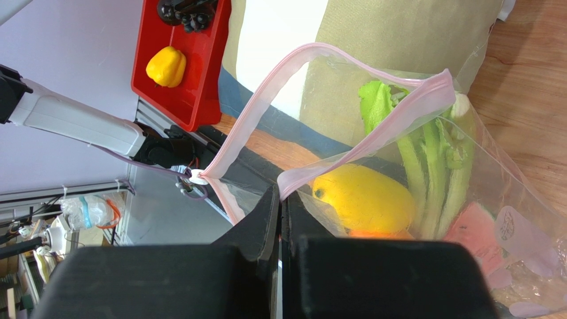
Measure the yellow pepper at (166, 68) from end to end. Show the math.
Physical span ≈ 8.9 cm
Edges: (156, 82), (180, 52)
Span in the image = sqrt((180 - 156)^2 + (82 - 52)^2) = 38 px
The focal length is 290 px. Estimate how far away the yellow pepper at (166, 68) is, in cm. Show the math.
Depth = focal length * physical span / span in the image = 290 * 8.9 / 38 = 67.9 cm
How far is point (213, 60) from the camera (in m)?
0.520
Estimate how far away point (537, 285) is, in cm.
29.4
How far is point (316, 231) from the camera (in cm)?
8.7
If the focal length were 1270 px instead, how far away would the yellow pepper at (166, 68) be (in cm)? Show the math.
Depth = focal length * physical span / span in the image = 1270 * 8.9 / 38 = 297.4 cm
